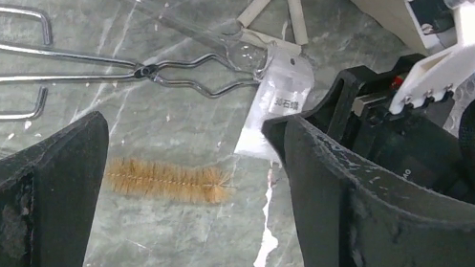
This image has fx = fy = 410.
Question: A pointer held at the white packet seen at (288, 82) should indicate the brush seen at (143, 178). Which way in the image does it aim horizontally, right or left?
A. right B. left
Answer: B

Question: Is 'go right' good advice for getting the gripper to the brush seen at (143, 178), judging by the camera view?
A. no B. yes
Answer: A

